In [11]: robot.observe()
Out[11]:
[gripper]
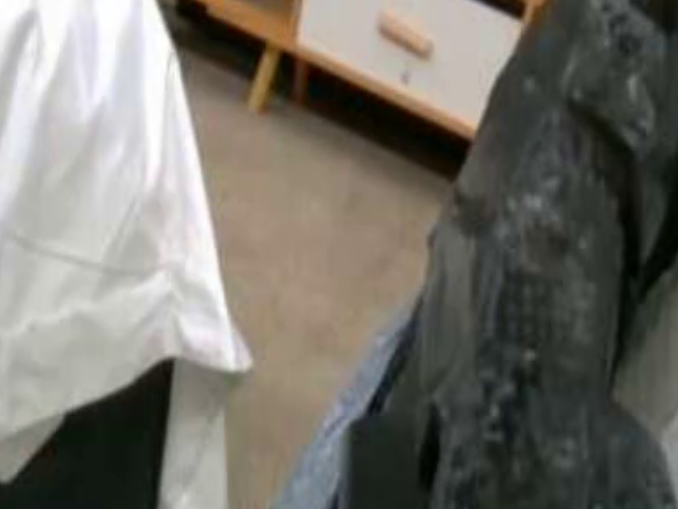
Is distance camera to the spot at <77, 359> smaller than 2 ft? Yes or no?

Yes.

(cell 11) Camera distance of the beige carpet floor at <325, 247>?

I'd say 5.1 ft.

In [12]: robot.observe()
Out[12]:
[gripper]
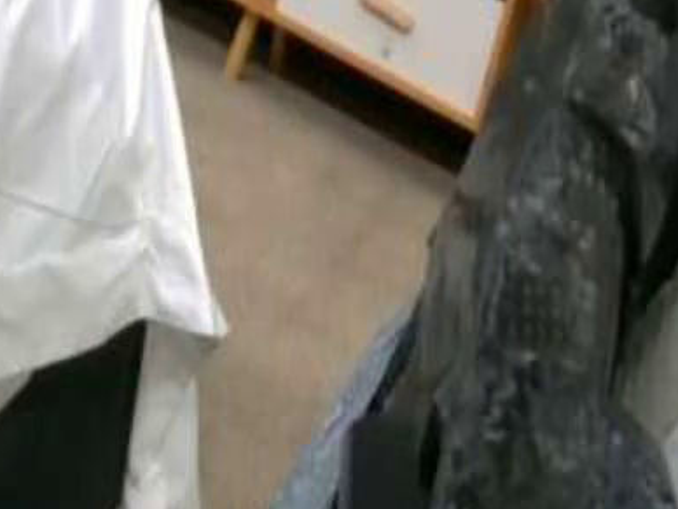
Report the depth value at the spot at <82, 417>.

It's about 1.7 ft away.

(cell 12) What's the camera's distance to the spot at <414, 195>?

Estimated at 5.8 ft.

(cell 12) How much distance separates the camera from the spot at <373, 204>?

Roughly 5.5 ft from the viewpoint.

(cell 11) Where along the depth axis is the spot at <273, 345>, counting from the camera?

About 4.2 ft from the camera.

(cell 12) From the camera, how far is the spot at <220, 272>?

About 4.3 ft from the camera.

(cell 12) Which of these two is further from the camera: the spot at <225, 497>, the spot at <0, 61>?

The spot at <225, 497> is further away.

